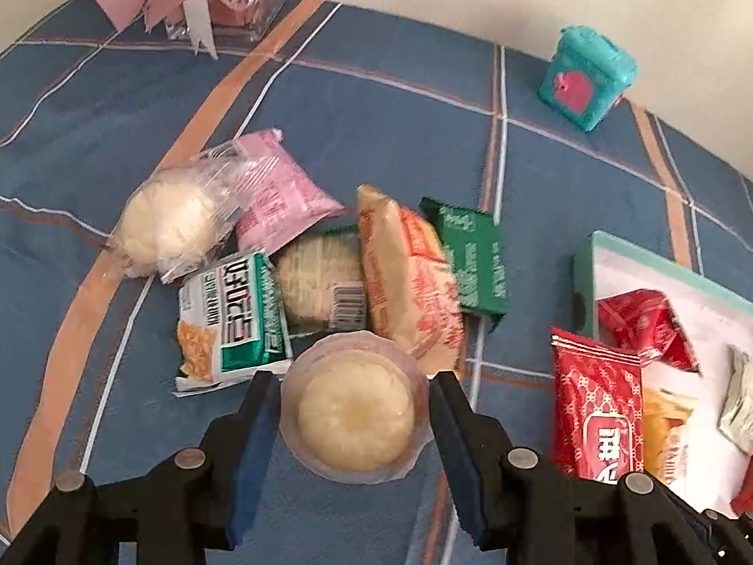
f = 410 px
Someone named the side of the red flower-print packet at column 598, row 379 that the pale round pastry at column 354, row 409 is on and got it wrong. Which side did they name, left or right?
right

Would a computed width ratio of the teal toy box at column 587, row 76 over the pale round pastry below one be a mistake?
yes

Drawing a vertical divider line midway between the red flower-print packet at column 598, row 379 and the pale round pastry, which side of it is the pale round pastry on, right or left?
left

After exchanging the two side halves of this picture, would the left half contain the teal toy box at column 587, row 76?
yes

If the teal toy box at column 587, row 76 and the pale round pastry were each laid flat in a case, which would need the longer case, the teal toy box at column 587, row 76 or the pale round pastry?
the teal toy box

